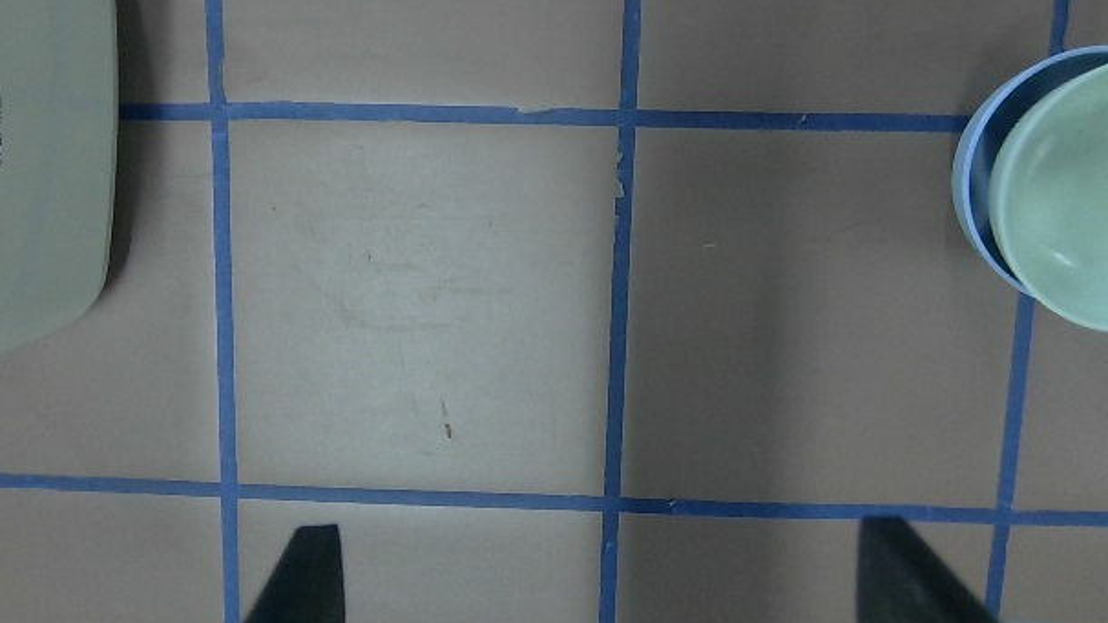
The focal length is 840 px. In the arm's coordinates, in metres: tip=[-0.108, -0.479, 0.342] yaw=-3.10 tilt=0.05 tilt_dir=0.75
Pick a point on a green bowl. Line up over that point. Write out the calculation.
Green bowl: pixel (1048, 178)
Going straight down, the gripper lands at: (573, 248)
Offset right in the image ≈ 0.271 m
Offset up in the image ≈ 0.041 m
Image right, in the arm's axes = (cos(yaw), sin(yaw)) = (cos(-3.10), sin(-3.10)) = (-0.999, -0.042)
Image up, in the arm's axes = (-sin(yaw), cos(yaw)) = (0.042, -0.999)
Move = offset right × image right + offset up × image up = 0.271 × (-0.999, -0.042) + 0.041 × (0.042, -0.999) = (-0.269, -0.052) m
Target = tip + move = (-0.108, -0.479) + (-0.269, -0.052) = (-0.377, -0.531) m
Distance to move = √((-0.269)² + (-0.052)²) = 0.274 m
Lined up before moving (within 0.02 m)? 0.274 ≥ 0.02, so no
